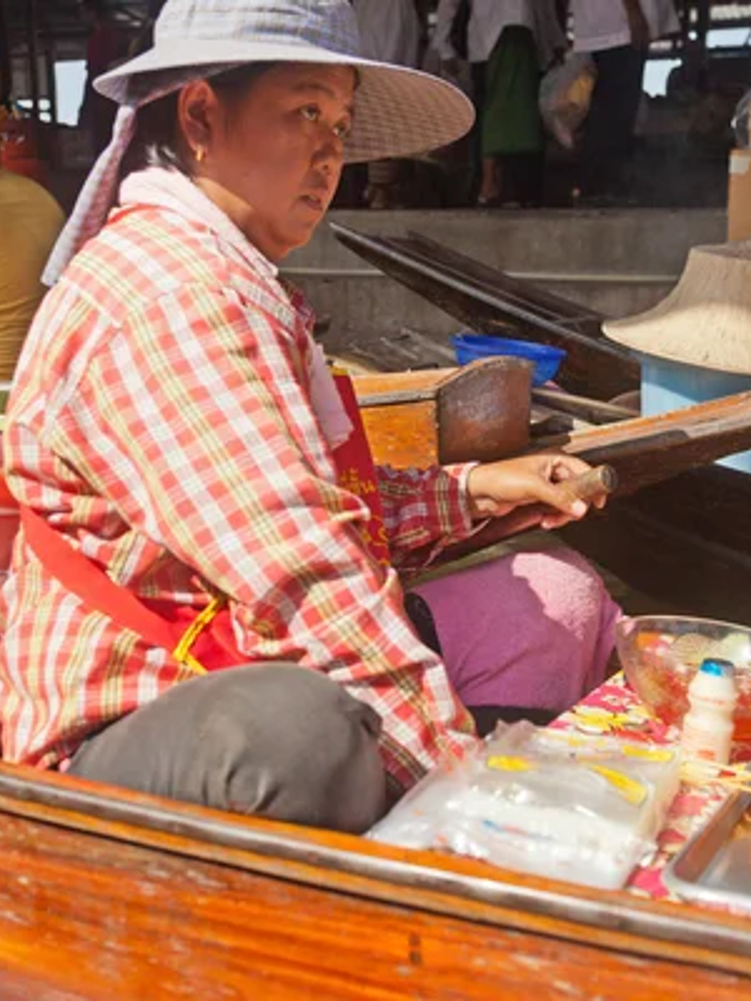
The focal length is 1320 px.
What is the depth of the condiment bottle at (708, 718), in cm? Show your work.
Endpoints: (715, 658), (704, 761)
Actual span: about 16.1 cm
Apparent span = sqrt((715 - 704)^2 + (761 - 658)^2) = 104 px
Depth = focal length * actual span / apparent span = 1320 * 16.1 / 104 = 204.3 cm
